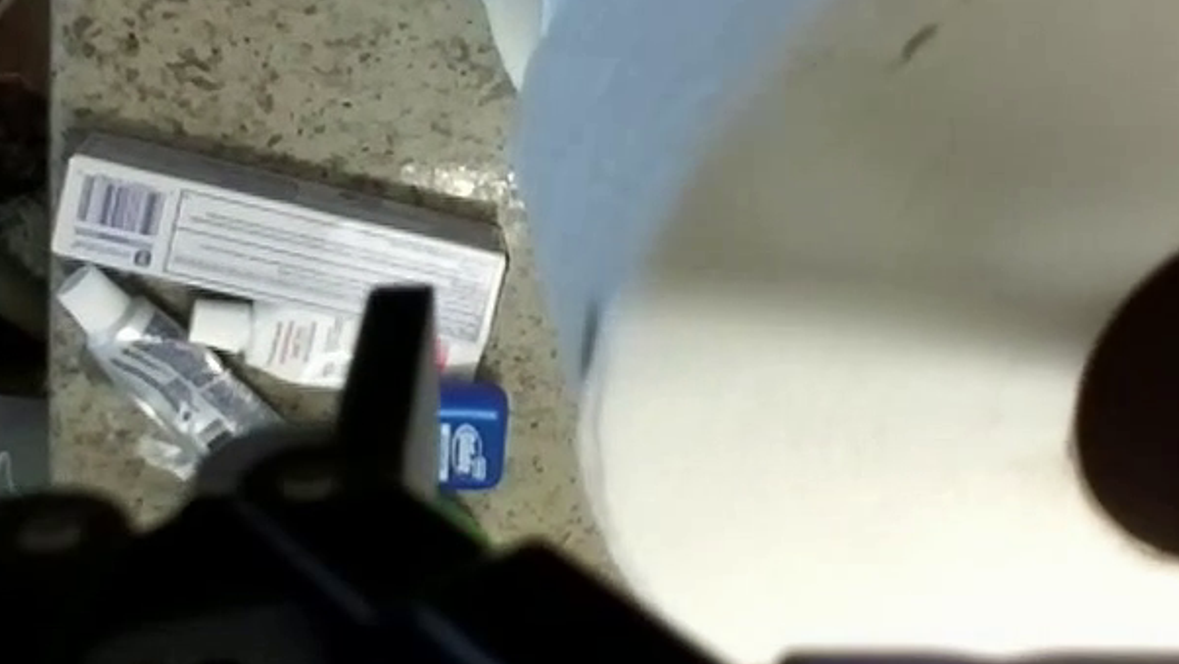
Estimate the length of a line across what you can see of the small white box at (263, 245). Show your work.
Actual size ≈ 14.2 cm
Opposite edges: (60, 195), (496, 304)
Apparent size = sqrt((496 - 60)^2 + (304 - 195)^2) = 449 px
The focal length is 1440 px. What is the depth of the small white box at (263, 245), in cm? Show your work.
Distance = focal length * actual size / apparent size = 1440 * 14.2 / 449 = 45.5 cm
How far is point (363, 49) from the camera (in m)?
0.475
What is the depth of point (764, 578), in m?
0.150
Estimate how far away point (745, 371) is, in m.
0.144
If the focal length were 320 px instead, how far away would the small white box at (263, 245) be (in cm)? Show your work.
Distance = focal length * actual size / apparent size = 320 * 14.2 / 449 = 10.1 cm
